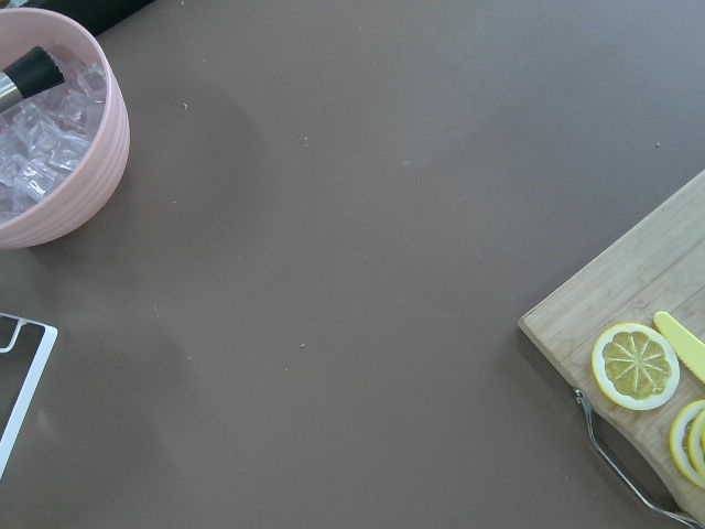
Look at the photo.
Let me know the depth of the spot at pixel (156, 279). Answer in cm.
42.5 centimetres.
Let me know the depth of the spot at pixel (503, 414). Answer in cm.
36.9 centimetres.
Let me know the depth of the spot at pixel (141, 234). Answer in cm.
44.0 centimetres.
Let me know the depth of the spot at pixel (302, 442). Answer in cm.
37.4 centimetres.
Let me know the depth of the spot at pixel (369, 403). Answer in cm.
37.9 centimetres.
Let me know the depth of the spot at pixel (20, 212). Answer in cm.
40.1 centimetres.
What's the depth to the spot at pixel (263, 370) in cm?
39.4 centimetres.
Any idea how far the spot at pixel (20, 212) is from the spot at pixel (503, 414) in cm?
Estimated: 40.0 centimetres.
